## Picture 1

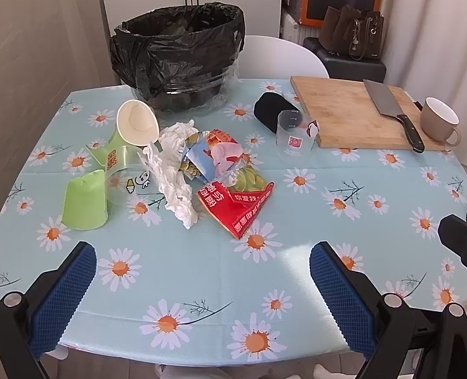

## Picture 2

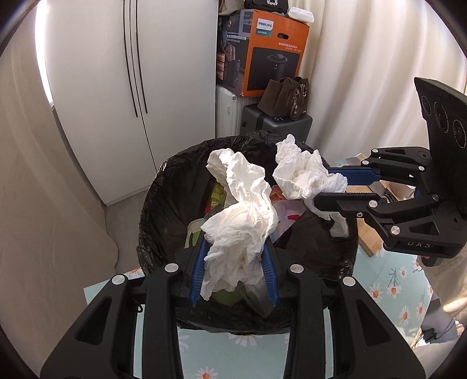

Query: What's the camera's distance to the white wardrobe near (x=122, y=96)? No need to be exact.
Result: Its depth is about 75 cm.
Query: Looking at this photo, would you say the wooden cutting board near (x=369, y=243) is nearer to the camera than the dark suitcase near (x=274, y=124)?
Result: Yes
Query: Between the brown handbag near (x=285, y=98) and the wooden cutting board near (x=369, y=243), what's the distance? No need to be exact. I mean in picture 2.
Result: Roughly 78 cm.
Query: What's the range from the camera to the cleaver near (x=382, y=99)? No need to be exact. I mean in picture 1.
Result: I'd estimate 56 cm.
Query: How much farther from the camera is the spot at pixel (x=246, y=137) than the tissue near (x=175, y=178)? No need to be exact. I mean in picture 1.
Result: Looks like 11 cm.
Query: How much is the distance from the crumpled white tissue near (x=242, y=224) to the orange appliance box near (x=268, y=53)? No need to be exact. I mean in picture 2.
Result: Estimated: 100 cm.
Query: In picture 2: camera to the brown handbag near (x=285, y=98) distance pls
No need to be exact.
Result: I'd estimate 82 cm.
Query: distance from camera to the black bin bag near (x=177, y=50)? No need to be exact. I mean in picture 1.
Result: Estimated at 37 cm.
